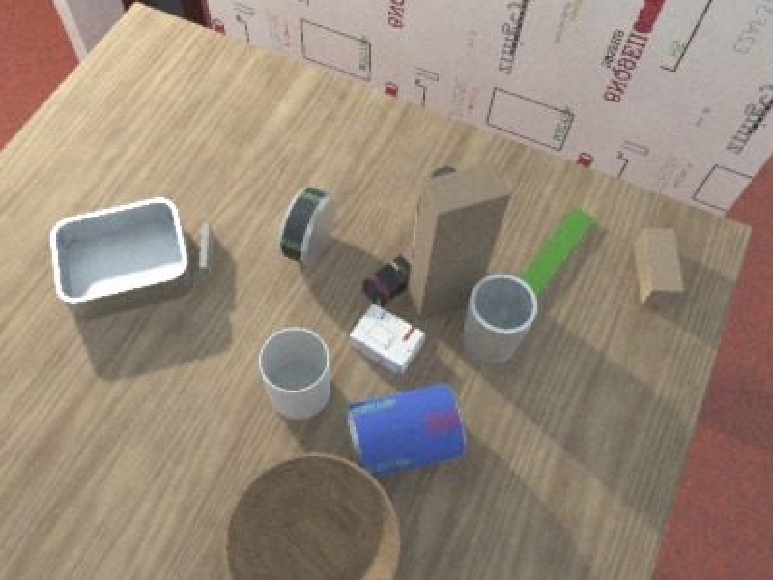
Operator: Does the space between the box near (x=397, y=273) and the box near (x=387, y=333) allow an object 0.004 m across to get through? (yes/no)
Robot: yes
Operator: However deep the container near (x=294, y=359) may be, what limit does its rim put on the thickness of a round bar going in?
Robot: about 0.065 m
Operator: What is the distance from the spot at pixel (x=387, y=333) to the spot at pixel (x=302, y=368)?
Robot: about 0.101 m
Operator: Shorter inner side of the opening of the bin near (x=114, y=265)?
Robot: about 0.103 m
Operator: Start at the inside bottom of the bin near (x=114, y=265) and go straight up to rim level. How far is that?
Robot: about 0.039 m
